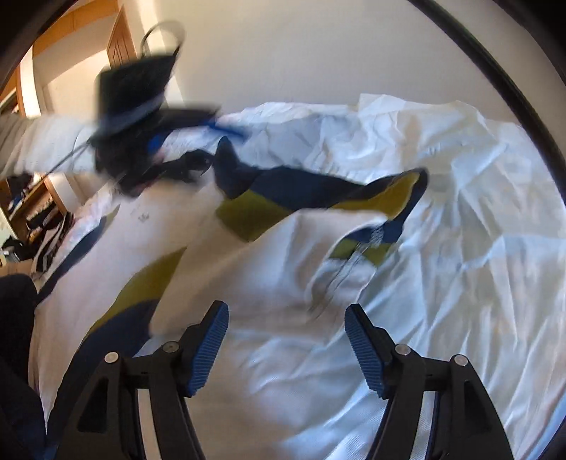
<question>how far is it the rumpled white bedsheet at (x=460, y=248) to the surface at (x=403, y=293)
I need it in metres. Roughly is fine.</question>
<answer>0.05</answer>
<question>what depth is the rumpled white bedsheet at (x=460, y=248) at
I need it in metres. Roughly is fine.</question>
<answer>0.11</answer>
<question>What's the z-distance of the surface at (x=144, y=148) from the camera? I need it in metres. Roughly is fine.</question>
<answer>0.16</answer>
